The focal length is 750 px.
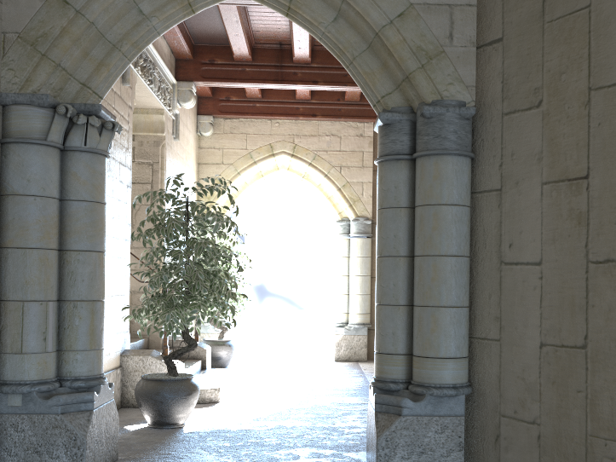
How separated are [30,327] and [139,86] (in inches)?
136

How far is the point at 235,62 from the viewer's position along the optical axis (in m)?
7.76

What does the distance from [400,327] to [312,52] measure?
15.8 feet

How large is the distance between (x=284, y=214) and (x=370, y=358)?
2774 mm

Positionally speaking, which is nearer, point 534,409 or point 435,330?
point 534,409

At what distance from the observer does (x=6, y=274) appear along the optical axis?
134 inches

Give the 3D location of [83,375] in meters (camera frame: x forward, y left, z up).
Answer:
(3.54, 1.04, -0.67)

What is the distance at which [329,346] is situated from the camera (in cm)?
1146

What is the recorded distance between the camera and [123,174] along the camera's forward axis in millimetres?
5687

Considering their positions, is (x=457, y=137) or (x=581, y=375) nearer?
(x=581, y=375)

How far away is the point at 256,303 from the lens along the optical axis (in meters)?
11.0

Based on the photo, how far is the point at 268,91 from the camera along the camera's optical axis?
924 centimetres

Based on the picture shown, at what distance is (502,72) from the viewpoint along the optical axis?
3.42 metres

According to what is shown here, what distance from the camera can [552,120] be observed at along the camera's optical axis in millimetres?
3132

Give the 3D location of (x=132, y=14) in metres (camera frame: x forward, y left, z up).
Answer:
(3.66, 0.81, 1.01)

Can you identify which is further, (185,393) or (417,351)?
(185,393)

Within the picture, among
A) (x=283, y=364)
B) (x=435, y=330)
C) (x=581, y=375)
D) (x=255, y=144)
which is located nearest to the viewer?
(x=581, y=375)

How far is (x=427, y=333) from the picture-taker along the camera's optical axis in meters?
3.39

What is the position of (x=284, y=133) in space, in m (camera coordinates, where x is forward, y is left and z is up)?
(9.34, 0.28, 1.18)

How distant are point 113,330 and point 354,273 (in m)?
4.29

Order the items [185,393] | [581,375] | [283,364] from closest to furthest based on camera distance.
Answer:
[581,375], [185,393], [283,364]

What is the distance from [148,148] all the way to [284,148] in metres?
2.40

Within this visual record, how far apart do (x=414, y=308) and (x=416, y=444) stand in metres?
0.62
